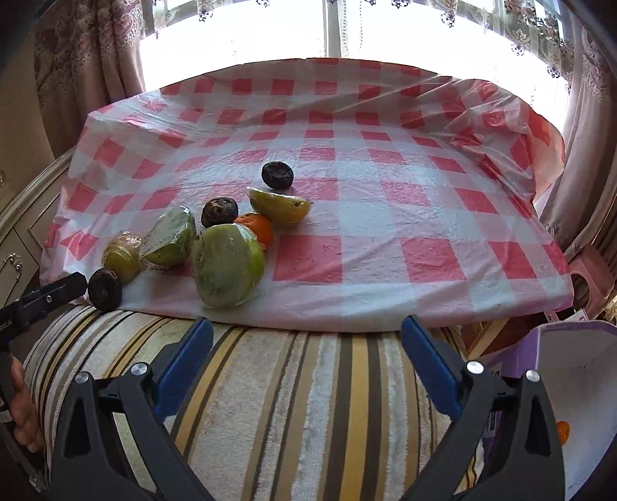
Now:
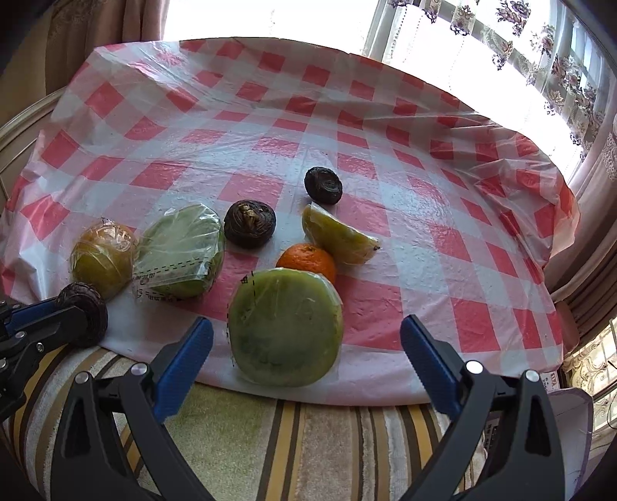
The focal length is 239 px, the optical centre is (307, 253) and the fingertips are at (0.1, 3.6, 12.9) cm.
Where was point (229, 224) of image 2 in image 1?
[204, 216]
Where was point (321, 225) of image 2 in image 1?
[255, 198]
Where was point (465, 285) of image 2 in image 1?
[419, 226]
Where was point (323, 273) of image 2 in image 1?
[250, 226]
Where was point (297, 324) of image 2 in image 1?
[226, 258]
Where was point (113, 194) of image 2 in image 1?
[129, 219]
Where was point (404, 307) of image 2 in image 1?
[343, 249]
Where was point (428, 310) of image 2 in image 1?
[369, 249]
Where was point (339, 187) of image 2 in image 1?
[289, 172]
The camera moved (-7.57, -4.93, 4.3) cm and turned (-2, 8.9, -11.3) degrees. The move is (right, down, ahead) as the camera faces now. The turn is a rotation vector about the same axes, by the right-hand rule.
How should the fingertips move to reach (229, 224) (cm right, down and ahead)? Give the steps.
In image 1: (204, 216)
Lens distortion: too large to triangulate
Depth by eye ≈ 17.0 cm
Right of the camera ≈ -5.8 cm
Down from the camera ≈ -2.2 cm
Offset = (right, down, depth) − fingertips = (-5.8, -2.2, 17.0) − (0.1, 3.6, 12.9) = (-5.9, -5.8, 4.1) cm
Is that point where the fingertips would close? no
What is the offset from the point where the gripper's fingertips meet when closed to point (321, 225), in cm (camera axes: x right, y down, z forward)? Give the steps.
In image 1: (255, 198)
Lens distortion: small
Without the rotation = (255, 198) rotated by (2, -8.9, 11.3) degrees = (228, 173)
Disparity in x = 228 − 321 = -93 px
Pixels from centre = 228 − 307 = -79 px
Depth = (focal length × move right − pixels from centre × move ahead) / disparity = (239 × (-7.57) − (-79) × 4.3) / (-93) = (-1809.23 − (-339.7)) / (-93) = -1469.53 / (-93) = 15.8 cm
Right of the camera = (x − centre x) × depth / focal length = (321 − 307) × 15.8 / 239 = 0.9 cm
Down from the camera = (y − centre y) × depth / focal length = (225 − 253) × 15.8 / 239 = -1.9 cm
Offset = (right, down, depth) − fingertips = (0.9, -1.9, 15.8) − (0.1, 3.6, 12.9) = (0.8, -5.5, 2.9) cm
Is that point where the fingertips would close? no
